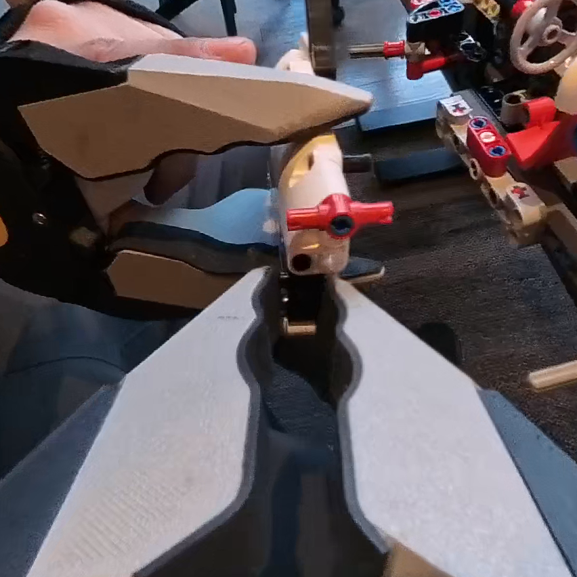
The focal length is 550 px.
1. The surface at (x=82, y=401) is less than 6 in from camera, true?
No.
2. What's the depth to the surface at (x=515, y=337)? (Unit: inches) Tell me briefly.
The z-distance from the camera to the surface at (x=515, y=337) is 36.6 in.
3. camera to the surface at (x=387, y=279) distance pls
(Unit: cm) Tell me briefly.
The estimated depth of the surface at (x=387, y=279) from the camera is 107.0 cm.
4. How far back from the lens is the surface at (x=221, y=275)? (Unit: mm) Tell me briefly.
The surface at (x=221, y=275) has a depth from the camera of 188 mm.
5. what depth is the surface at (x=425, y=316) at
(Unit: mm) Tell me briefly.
The surface at (x=425, y=316) is at a depth of 995 mm.
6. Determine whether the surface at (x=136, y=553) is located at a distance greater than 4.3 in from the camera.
No.
